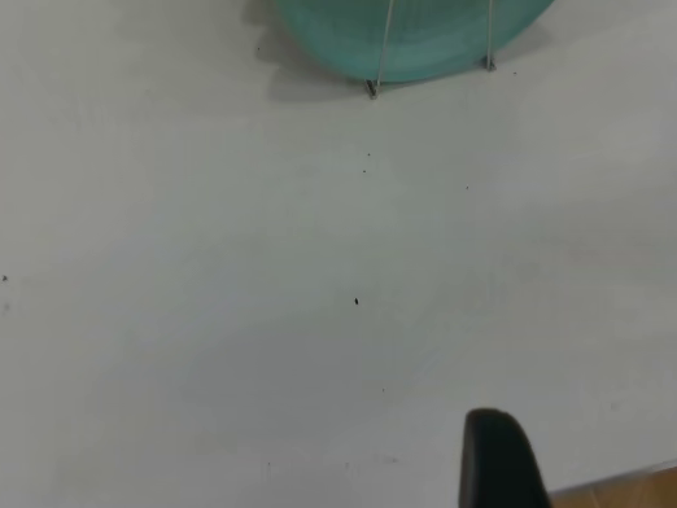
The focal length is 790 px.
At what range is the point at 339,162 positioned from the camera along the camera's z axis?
520 mm

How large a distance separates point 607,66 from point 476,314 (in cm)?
21.0

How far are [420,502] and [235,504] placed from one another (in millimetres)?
98

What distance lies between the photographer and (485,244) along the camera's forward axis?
1.594 feet

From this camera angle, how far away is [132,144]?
0.534m

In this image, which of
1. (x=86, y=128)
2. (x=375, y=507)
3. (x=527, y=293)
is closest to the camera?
(x=375, y=507)

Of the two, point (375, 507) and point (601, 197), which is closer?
point (375, 507)

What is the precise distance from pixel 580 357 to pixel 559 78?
203 millimetres

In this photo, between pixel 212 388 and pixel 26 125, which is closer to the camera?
pixel 212 388

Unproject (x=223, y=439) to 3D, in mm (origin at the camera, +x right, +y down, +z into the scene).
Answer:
(-63, 103, 433)

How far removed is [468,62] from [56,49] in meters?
0.292

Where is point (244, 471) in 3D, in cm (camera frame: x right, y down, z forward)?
(-5.1, 11.7, 42.5)

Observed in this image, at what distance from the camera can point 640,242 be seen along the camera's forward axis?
0.482m

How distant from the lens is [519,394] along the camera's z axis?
43.9 cm

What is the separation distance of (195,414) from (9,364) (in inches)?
4.53

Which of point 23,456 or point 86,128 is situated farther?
point 86,128

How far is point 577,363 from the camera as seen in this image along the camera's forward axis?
17.57 inches

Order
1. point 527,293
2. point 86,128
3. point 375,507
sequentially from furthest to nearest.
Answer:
point 86,128
point 527,293
point 375,507

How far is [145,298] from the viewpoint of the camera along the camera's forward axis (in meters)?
0.478

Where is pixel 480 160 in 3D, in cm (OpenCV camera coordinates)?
(9.1, -6.1, 51.6)

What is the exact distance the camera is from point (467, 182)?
1.669ft

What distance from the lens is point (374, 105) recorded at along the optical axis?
54.2 centimetres

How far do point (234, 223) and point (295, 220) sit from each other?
0.039 meters
